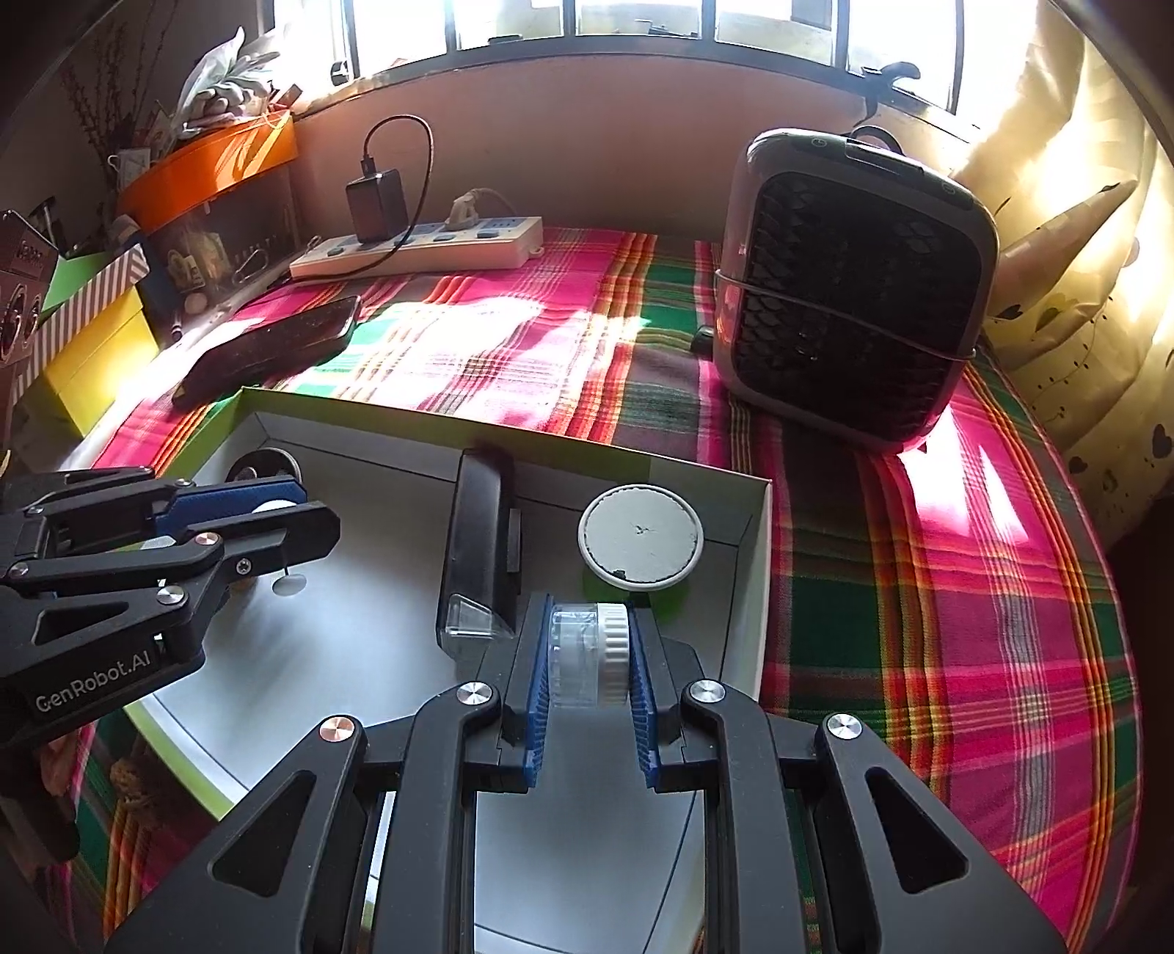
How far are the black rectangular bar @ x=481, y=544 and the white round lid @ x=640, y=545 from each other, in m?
0.045 meters
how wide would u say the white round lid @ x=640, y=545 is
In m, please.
0.034 meters
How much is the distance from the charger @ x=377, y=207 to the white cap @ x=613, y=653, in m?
0.410 meters
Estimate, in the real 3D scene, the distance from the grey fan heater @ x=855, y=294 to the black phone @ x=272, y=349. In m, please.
0.338 meters
